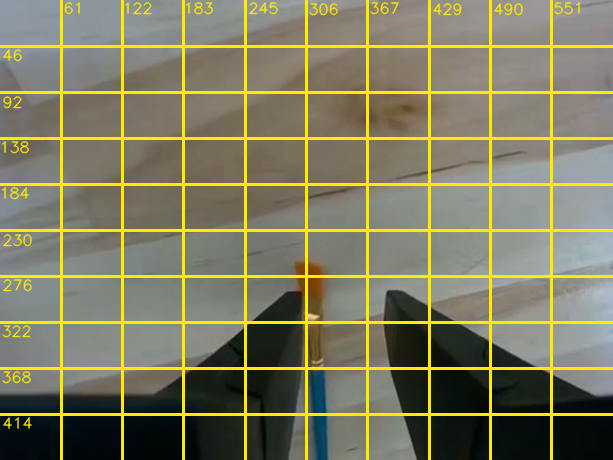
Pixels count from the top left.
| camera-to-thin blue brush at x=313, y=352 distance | 133 millimeters. |
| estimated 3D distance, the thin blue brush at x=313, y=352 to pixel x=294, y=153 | 69 millimeters. |
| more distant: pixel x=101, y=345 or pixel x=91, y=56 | Pixel x=101, y=345. |
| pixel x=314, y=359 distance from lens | 135 millimeters. |
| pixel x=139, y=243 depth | 100 millimeters. |
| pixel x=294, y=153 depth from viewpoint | 93 millimeters. |
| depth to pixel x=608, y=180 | 112 millimeters. |
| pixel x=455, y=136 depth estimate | 96 millimeters. |
